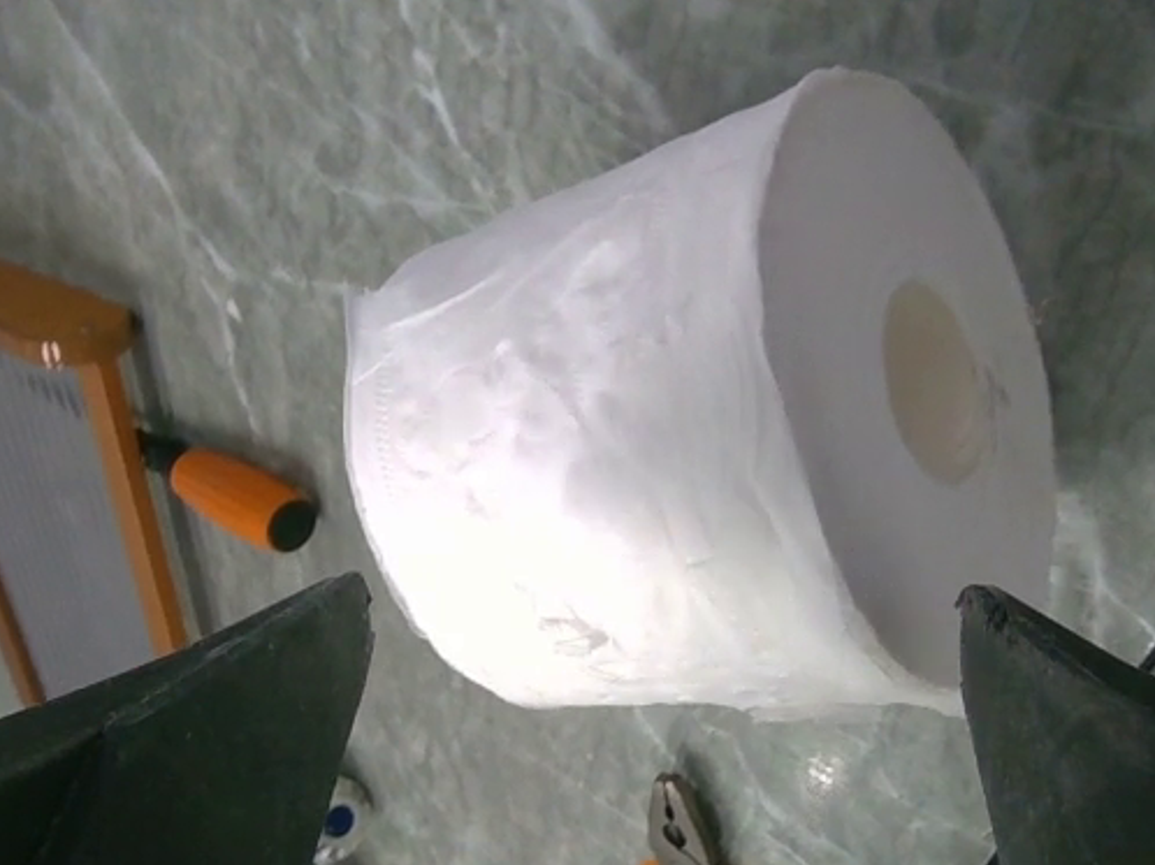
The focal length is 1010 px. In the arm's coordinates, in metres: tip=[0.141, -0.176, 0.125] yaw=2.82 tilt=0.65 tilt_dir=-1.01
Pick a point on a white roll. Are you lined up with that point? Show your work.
White roll: at (701, 423)
Spot straight below the gripper: (681, 579)
Gap right in the picture ~ 0.004 m
Gap up in the picture ~ 0.027 m
Picture right, in the arm's axes = (cos(yaw), sin(yaw)) = (cos(2.82), sin(2.82)) = (-0.949, 0.316)
Picture up, in the arm's axes = (-sin(yaw), cos(yaw)) = (-0.316, -0.949)
Move = gap right * picture right + gap up * picture up = 0.004 * (-0.949, 0.316) + 0.027 * (-0.316, -0.949) = (-0.012, -0.024) m
New position = tip + move = (0.141, -0.176) + (-0.012, -0.024) = (0.129, -0.200) m
Length of the move = sqrt((-0.012)**2 + (-0.024)**2) = 0.027 m
Lined up (within 0.02 m)? 0.027 >= 0.02, so no
